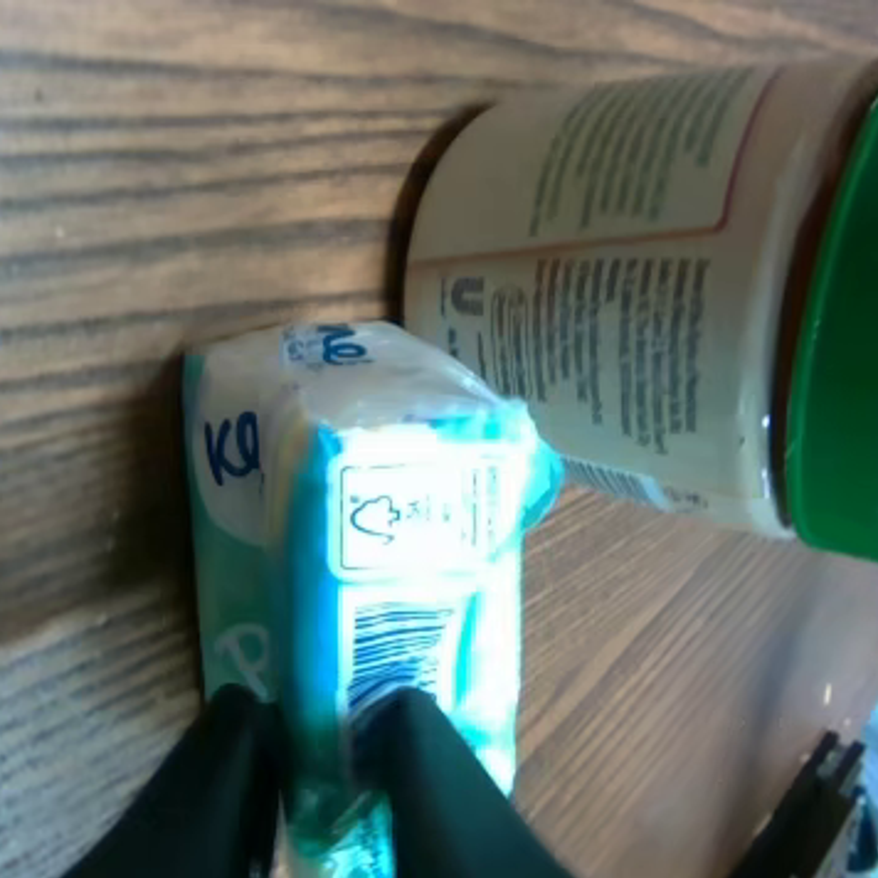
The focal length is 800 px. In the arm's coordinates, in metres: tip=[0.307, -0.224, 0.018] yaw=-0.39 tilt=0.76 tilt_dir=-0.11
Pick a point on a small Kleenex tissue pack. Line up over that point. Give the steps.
Small Kleenex tissue pack: pixel (371, 469)
Where the gripper would land: (312, 729)
Offset right in the image ≈ -0.001 m
Offset up in the image ≈ 0.035 m
Image right, in the arm's axes = (cos(yaw), sin(yaw)) = (cos(-0.39), sin(-0.39)) = (0.925, -0.380)
Image up, in the arm's axes = (-sin(yaw), cos(yaw)) = (0.380, 0.925)
Move = offset right × image right + offset up × image up = -0.001 × (0.925, -0.380) + 0.035 × (0.380, 0.925) = (0.012, 0.033) m
Goal = tip + move = (0.307, -0.224) + (0.012, 0.033) = (0.319, -0.191) m
Length of the move = √(0.012² + 0.033²) = 0.035 m
Lined up to begin with (within 0.02 m)? 0.035 ≥ 0.02, so no
